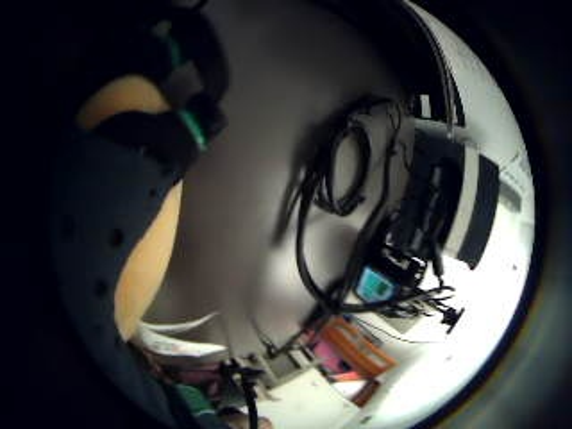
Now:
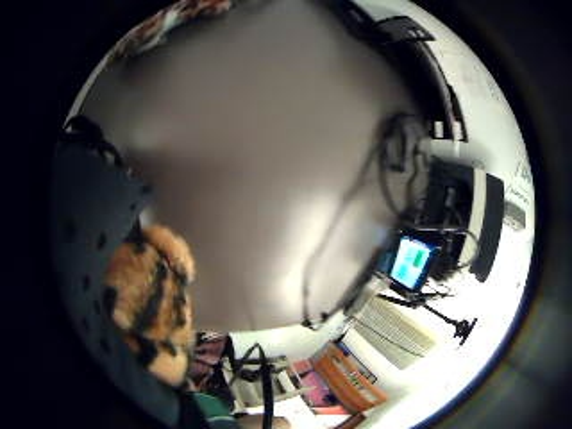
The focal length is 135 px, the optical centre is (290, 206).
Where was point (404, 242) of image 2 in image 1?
[367, 266]
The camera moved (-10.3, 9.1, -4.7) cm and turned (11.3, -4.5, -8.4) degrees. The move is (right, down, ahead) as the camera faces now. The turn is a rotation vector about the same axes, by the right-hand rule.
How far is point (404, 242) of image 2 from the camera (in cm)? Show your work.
Match in image 1: (367, 266)
Lens distortion: too large to triangulate
Estimated depth ≈ 21.7 cm
